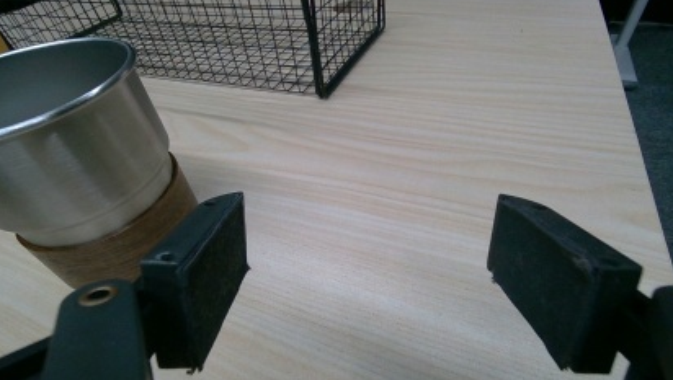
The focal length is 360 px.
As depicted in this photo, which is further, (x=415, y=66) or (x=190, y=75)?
(x=190, y=75)

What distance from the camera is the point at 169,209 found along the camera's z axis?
0.500 ft

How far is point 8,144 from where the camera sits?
10.0 centimetres

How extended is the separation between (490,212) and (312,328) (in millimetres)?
97

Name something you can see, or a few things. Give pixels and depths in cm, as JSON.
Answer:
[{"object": "steel cup", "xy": [71, 155], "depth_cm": 11.2}]

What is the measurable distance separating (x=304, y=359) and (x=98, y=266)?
0.09m

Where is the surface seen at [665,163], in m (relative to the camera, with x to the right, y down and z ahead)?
(0.818, -0.065, 0.886)

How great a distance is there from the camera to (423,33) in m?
0.33

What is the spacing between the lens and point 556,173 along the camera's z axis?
18.0cm

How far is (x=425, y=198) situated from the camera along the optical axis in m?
0.18

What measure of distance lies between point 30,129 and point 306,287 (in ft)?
0.35

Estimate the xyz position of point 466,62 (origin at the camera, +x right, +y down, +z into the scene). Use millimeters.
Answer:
(103, -101, 280)

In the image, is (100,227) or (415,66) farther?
(415,66)

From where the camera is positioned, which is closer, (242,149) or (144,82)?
(242,149)

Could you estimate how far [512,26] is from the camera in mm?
326

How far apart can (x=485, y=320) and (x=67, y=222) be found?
15.4cm

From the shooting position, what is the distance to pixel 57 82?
0.510 feet

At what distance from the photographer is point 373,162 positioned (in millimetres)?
201
